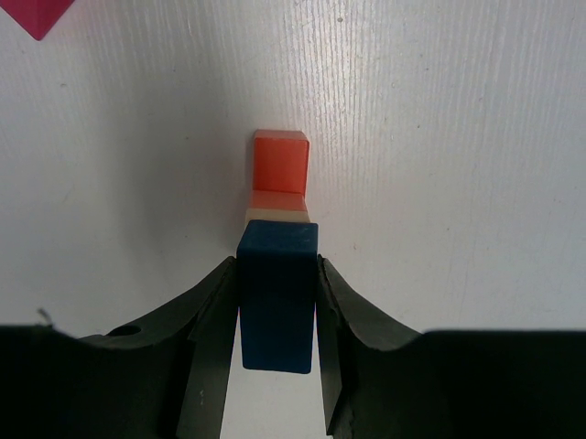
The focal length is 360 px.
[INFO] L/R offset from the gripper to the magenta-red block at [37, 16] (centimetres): left by 12.6
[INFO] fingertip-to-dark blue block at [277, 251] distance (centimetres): 1.7
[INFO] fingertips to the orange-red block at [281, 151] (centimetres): 7.2
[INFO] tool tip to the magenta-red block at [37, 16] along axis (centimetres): 11.7
